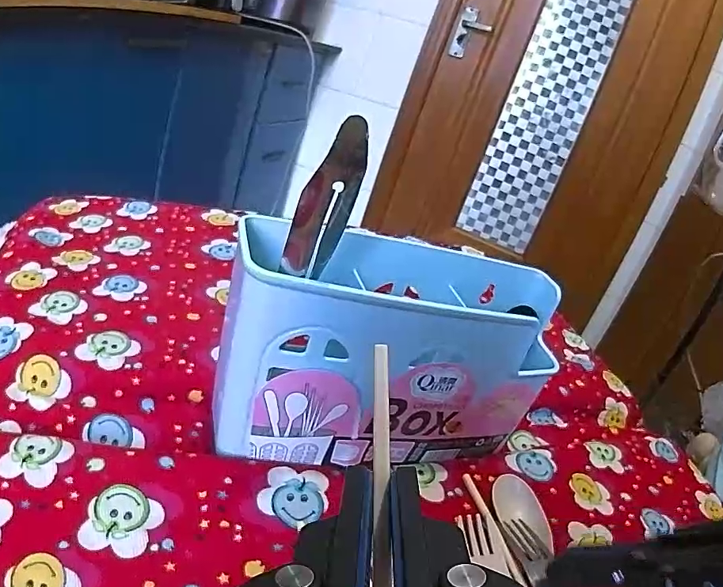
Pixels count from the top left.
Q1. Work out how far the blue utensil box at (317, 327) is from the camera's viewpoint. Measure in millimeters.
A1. 207mm

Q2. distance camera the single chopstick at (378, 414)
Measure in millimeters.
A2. 133mm

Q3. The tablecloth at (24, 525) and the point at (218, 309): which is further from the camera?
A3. the point at (218, 309)

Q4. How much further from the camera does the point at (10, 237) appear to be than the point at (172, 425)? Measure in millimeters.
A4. 85mm

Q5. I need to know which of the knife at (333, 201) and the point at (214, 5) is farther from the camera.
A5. the point at (214, 5)

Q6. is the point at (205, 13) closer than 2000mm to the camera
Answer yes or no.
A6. yes

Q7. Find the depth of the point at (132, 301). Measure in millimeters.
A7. 324mm

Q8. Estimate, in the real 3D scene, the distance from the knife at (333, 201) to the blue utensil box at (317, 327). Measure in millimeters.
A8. 60mm

